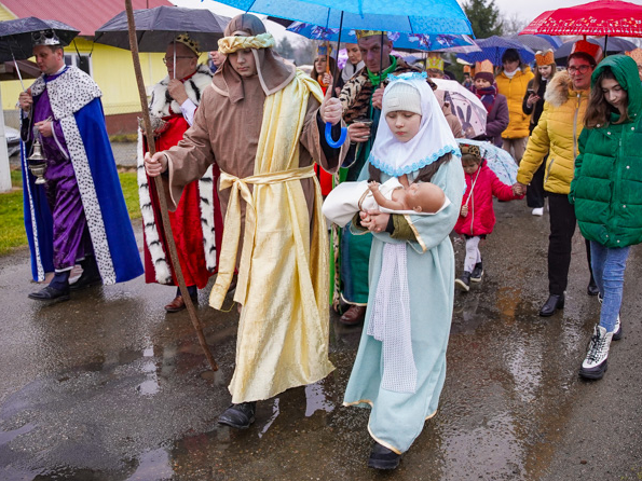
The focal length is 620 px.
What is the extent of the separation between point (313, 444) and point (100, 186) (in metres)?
3.33

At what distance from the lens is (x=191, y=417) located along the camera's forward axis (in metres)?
3.67

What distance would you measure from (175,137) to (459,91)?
266 cm

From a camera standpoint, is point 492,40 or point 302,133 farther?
point 492,40

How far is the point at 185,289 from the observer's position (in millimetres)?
3744

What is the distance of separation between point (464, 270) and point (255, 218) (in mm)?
2991

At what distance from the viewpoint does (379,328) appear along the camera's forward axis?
3134mm

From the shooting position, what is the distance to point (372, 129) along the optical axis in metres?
4.50

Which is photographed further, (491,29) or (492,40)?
(491,29)

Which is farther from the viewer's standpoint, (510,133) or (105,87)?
(105,87)

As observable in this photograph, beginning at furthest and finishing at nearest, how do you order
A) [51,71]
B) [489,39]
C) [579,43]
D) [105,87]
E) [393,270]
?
[105,87] → [489,39] → [51,71] → [579,43] → [393,270]

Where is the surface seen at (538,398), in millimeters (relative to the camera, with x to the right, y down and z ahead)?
(1352, 979, 3853)

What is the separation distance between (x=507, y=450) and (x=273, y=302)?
150 centimetres

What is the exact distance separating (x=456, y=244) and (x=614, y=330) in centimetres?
319

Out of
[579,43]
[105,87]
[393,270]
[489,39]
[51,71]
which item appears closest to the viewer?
[393,270]

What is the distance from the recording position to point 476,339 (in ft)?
15.5

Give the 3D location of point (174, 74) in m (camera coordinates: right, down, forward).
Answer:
(-1.22, -1.38, 5.13)

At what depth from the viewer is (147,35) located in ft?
17.7

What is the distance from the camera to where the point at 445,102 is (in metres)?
4.82

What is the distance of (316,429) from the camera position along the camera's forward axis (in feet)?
11.6

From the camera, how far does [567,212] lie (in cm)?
477

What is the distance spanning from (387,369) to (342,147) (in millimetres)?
1280

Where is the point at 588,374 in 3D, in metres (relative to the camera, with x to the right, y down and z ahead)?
(1.74, 0.87, 4.02)
